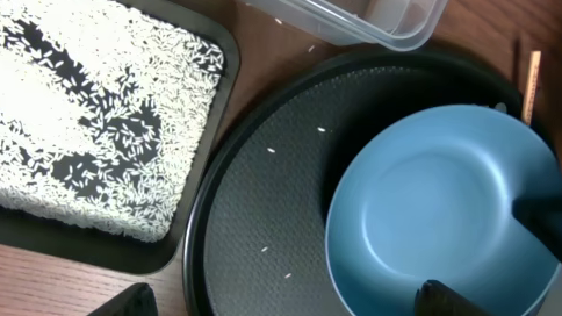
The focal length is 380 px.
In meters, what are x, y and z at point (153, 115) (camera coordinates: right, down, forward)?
(-0.095, -0.032, 0.286)

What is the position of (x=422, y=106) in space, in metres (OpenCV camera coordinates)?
(0.122, -0.044, 0.324)

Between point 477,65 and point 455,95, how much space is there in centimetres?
3.0

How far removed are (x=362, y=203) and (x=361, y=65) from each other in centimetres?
11.5

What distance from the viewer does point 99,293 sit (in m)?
0.310

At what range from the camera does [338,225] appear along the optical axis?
1.014 ft

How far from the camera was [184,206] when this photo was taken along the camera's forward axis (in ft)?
0.984

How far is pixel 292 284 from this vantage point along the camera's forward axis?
0.332m

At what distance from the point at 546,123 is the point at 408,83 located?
0.512ft

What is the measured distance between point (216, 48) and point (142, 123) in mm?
79

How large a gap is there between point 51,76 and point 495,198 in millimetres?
380

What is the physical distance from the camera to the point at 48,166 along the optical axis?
278mm

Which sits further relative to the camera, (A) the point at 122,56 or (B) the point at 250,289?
(B) the point at 250,289

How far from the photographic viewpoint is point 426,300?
0.090m

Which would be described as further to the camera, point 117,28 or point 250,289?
point 250,289

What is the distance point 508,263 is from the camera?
13.35 inches

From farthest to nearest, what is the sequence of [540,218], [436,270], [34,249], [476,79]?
[436,270], [476,79], [540,218], [34,249]

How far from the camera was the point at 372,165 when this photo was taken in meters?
0.312

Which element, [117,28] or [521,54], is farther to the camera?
[521,54]

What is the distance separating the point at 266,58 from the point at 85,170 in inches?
6.35

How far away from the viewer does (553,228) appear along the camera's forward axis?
282 millimetres

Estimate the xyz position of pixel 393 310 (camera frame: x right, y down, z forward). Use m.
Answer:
(0.099, 0.135, 0.327)

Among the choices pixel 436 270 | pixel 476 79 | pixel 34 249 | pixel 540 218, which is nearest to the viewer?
pixel 34 249
